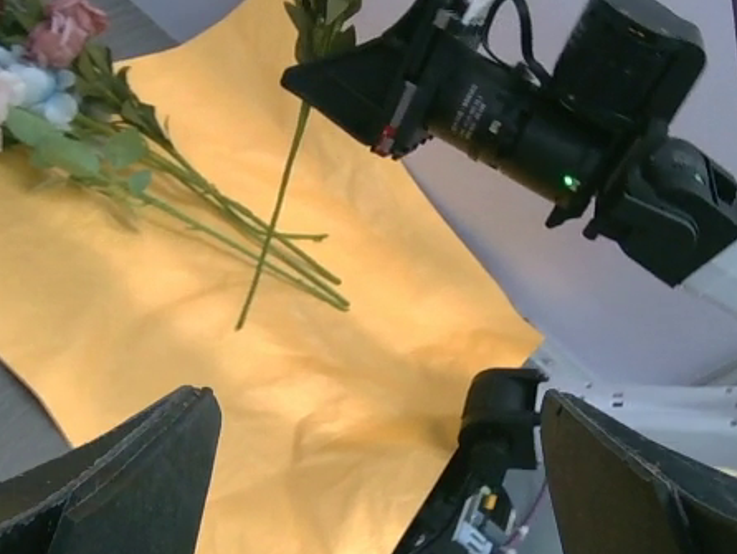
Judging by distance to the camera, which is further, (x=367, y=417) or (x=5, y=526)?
(x=367, y=417)

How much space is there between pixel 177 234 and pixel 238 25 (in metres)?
0.303

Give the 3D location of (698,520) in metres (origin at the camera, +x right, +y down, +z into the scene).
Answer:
(0.038, 0.028, 0.072)

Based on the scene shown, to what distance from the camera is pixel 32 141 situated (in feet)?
1.768

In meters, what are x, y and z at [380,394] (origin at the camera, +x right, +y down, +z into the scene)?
(0.013, 0.120, 0.655)

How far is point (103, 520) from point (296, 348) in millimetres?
545

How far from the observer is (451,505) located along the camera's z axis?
611 mm

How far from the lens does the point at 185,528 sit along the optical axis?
0.404 ft

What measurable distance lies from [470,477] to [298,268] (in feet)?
0.919

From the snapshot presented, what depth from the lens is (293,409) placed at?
586 millimetres

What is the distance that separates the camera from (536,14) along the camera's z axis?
0.683 meters

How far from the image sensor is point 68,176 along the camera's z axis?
0.599 meters

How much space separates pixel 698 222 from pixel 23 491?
0.379 meters

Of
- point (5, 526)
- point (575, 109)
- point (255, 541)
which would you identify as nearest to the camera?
point (5, 526)

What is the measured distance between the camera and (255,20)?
0.791 m

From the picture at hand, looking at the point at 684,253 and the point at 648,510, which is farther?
the point at 684,253

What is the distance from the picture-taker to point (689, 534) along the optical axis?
7.2 centimetres

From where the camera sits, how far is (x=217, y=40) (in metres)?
0.791

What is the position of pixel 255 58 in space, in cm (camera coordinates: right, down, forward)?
(-13.5, -26.0, 80.0)

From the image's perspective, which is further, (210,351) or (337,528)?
(210,351)

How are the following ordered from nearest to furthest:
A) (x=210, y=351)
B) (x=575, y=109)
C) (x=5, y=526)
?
(x=5, y=526)
(x=575, y=109)
(x=210, y=351)

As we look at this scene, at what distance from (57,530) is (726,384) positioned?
859mm

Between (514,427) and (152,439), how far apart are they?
459 millimetres
